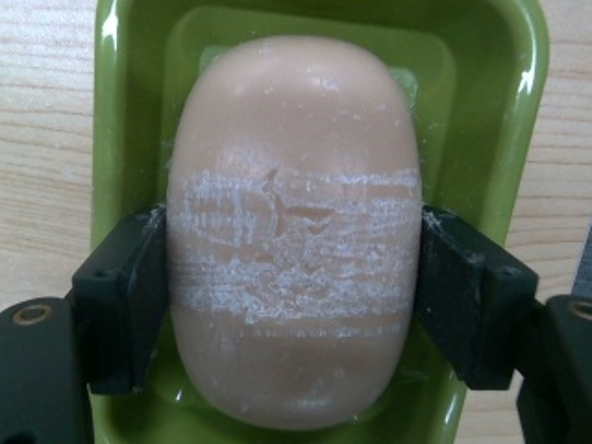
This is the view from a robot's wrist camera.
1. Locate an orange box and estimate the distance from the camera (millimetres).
This image doesn't seem to have an orange box in it.
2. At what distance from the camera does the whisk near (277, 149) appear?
This photo doesn't show any whisk.
